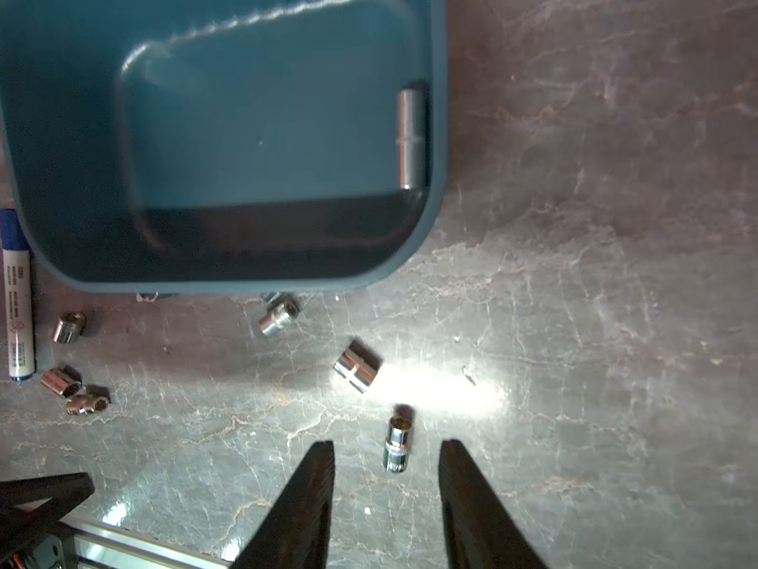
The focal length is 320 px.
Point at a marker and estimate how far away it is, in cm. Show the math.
Location: (19, 305)
Edges: (12, 209), (24, 380)
Span in pixels = √((24 - 12)² + (380 - 209)²) = 171 px
Real span ≈ 14.3 cm
Distance = focal length × real span / span in pixels = 320 × 14.3 / 171 = 26.8 cm
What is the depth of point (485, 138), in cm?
18.1
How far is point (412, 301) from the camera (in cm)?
20.5
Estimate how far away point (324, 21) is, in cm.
18.9
